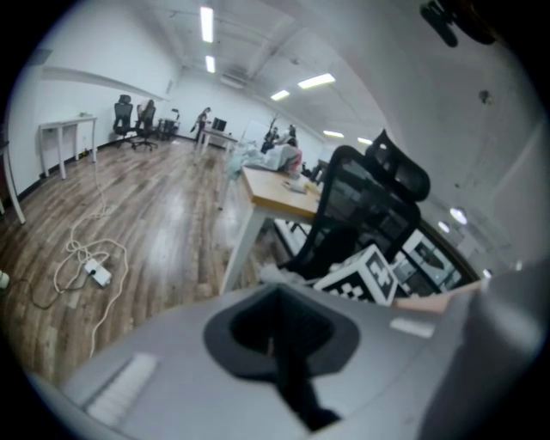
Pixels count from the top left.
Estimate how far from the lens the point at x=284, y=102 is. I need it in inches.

about 153.8 in

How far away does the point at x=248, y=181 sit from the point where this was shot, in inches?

about 15.7 in

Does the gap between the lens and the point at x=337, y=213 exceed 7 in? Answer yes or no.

yes

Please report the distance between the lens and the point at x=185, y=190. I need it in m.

about 1.499 m

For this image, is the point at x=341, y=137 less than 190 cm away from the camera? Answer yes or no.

no

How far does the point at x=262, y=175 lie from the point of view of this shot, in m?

about 0.544 m

